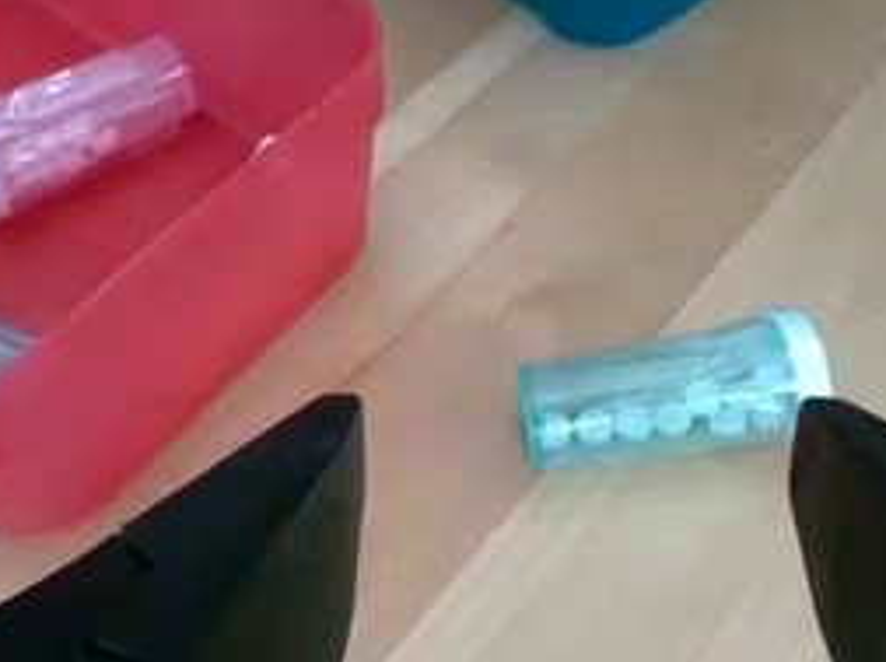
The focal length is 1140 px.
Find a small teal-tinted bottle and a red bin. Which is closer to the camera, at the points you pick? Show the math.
Small teal-tinted bottle: pixel (667, 397), depth: about 24.1 cm
Red bin: pixel (148, 331), depth: about 21.2 cm
Depths: 21.2 < 24.1
Answer: red bin
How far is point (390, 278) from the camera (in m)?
0.28
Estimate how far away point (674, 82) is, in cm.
31.5
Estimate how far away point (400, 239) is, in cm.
28.4
